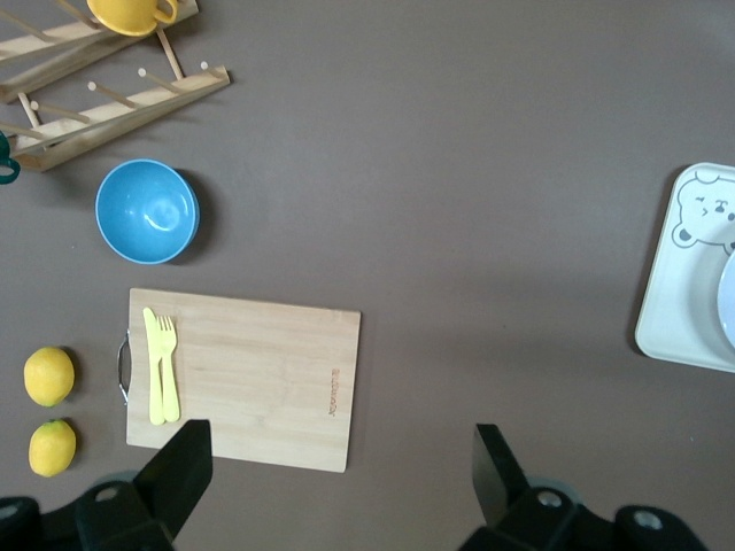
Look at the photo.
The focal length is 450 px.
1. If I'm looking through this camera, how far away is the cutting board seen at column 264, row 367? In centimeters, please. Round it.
63 centimeters.
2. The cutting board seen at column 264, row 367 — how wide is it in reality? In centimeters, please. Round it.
33 centimeters.
